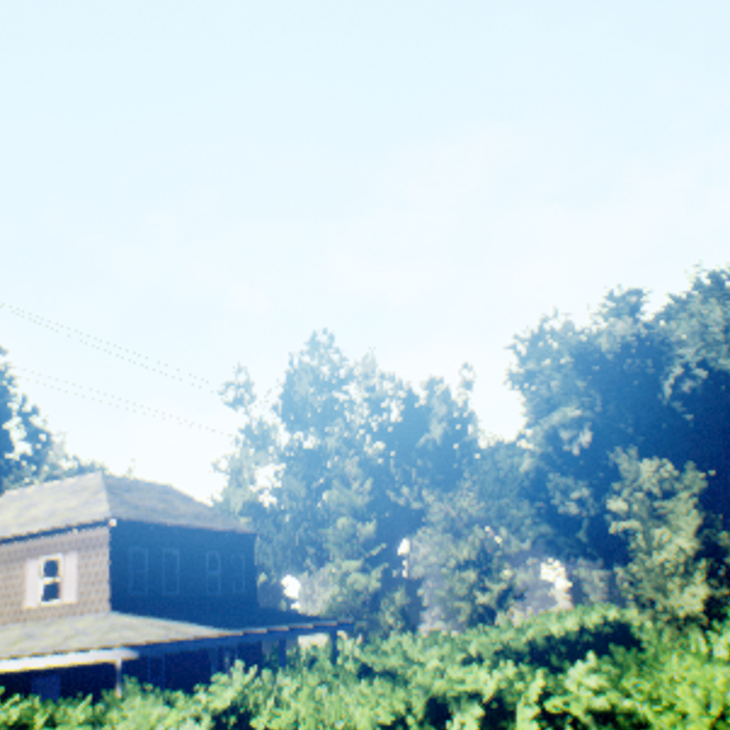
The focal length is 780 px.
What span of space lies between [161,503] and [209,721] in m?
22.5

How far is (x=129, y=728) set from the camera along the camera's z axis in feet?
38.1

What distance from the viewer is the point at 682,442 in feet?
190

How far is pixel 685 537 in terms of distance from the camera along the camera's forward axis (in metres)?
30.7

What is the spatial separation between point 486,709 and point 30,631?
823 inches

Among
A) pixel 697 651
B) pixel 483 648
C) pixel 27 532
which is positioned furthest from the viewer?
pixel 27 532

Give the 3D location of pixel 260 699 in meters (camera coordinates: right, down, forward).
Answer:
(-1.51, 4.40, 11.34)

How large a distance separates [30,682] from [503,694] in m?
22.9

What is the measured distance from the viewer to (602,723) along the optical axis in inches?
374

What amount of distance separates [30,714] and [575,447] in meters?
44.6

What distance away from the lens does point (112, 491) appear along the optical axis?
30382mm

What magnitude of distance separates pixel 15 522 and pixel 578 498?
36.8 meters

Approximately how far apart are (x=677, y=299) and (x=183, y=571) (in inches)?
2169

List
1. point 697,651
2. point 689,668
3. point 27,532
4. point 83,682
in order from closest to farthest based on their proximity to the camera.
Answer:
point 689,668
point 697,651
point 83,682
point 27,532

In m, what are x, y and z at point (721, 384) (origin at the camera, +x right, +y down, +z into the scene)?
(26.10, 0.76, 61.56)

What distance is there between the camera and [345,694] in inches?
425

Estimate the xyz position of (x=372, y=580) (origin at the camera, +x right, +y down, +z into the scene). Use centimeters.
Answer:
(8, 1784, 7136)

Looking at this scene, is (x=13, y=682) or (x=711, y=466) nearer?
(x=13, y=682)

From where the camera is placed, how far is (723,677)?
934 cm

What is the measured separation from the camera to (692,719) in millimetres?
9370

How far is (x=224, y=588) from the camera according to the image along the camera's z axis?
33989mm

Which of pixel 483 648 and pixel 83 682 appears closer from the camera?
pixel 483 648

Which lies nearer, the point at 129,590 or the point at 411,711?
the point at 411,711
